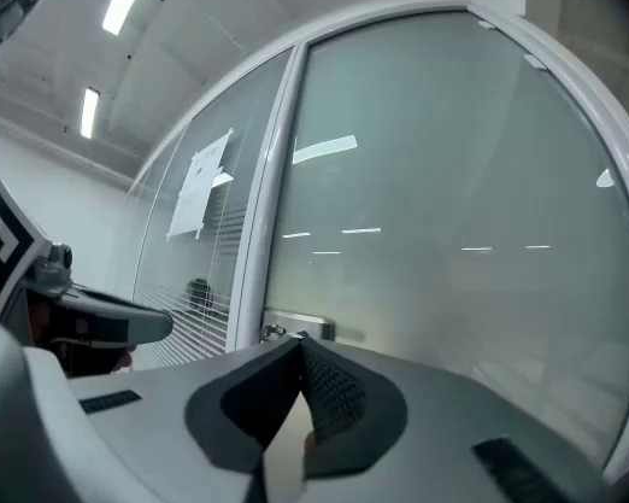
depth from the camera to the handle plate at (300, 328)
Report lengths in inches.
That's 13.7 inches.
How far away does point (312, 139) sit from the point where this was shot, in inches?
18.5 inches or so.
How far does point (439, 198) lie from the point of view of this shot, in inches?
12.1 inches.
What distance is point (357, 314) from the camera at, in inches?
About 12.8 inches.
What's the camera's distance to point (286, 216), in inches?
Estimated at 17.4 inches.
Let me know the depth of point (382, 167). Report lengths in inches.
I'd say 14.5 inches.
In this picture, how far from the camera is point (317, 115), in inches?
19.2 inches, roughly.
